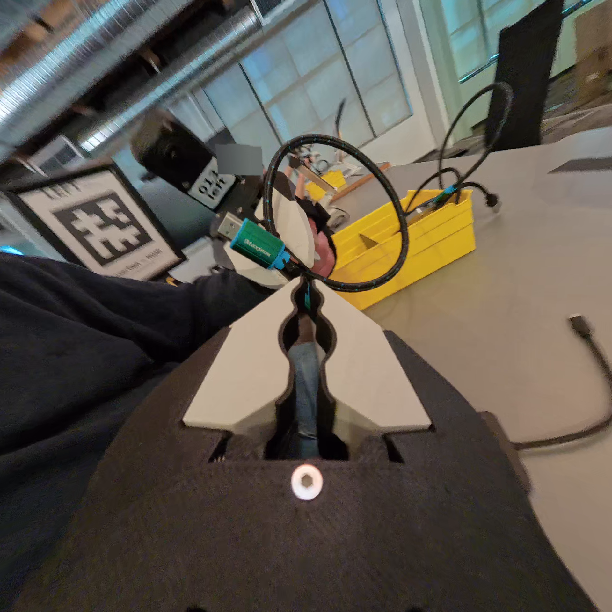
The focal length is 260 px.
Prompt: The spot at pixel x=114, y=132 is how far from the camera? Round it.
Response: The estimated depth of the spot at pixel x=114, y=132 from the camera is 143 inches.

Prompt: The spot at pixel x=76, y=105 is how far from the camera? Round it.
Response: The estimated depth of the spot at pixel x=76, y=105 from the camera is 133 inches.

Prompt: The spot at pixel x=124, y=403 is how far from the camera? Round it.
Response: The estimated depth of the spot at pixel x=124, y=403 from the camera is 10 inches.

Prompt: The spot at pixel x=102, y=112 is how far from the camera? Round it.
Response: The estimated depth of the spot at pixel x=102, y=112 from the camera is 144 inches.

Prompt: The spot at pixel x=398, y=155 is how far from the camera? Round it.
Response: The estimated depth of the spot at pixel x=398, y=155 from the camera is 185 inches.

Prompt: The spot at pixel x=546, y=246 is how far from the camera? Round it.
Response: The estimated depth of the spot at pixel x=546, y=246 from the camera is 14 inches.

